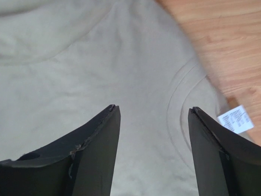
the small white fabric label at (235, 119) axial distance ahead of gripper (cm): 7
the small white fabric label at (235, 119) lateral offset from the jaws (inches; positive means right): 4
